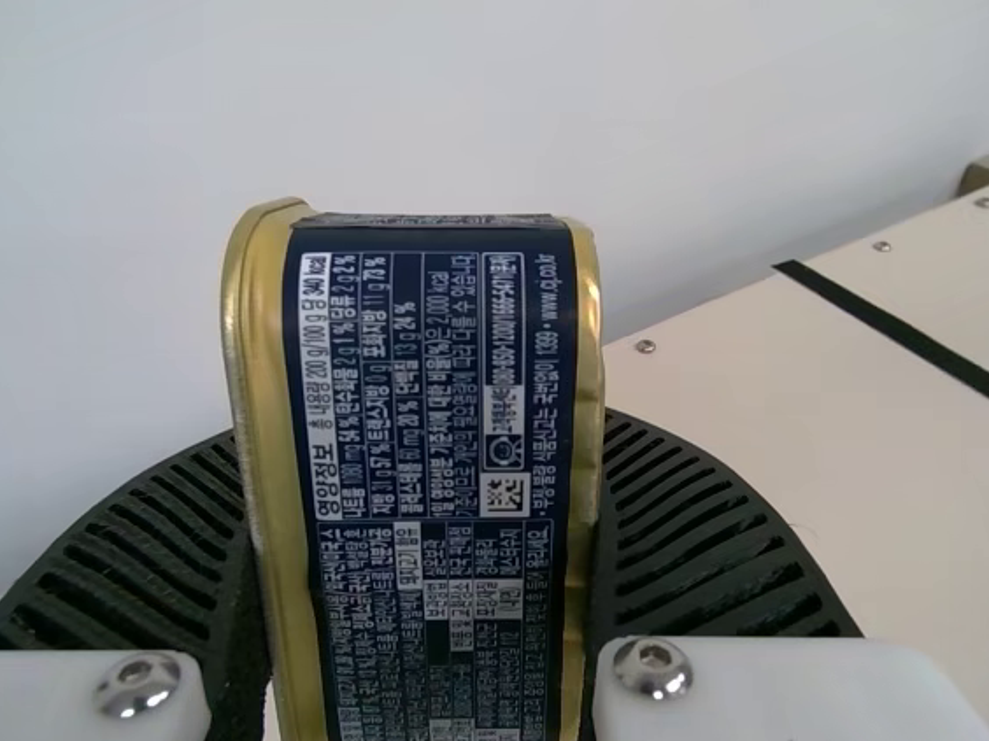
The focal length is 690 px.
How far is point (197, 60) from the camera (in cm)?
32.4
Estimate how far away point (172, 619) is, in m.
0.083
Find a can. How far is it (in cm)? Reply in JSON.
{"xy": [432, 510], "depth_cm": 9.5}
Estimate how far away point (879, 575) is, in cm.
36.8
